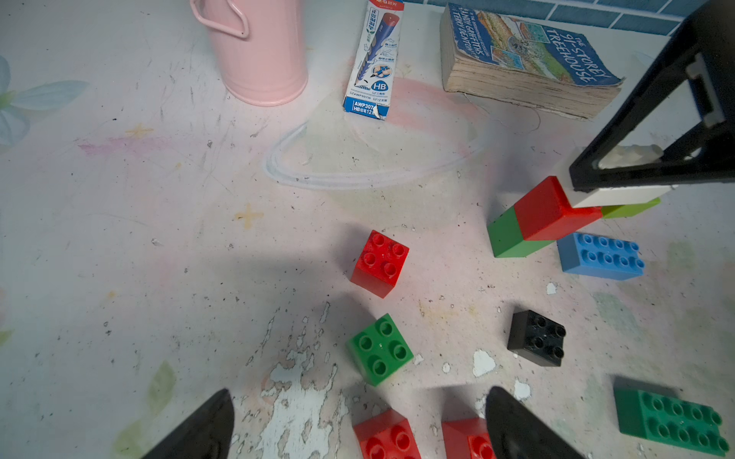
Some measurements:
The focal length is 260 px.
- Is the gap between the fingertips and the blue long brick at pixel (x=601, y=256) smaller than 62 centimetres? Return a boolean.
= true
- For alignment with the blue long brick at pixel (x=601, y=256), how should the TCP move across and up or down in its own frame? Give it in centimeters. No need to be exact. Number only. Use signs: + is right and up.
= (22, -3)
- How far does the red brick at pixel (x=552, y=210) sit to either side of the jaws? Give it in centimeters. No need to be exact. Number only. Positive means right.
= 14
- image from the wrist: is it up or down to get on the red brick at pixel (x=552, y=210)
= up
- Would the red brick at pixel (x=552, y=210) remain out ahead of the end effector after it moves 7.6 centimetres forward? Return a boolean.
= true
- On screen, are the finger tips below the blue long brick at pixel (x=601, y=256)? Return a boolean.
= true
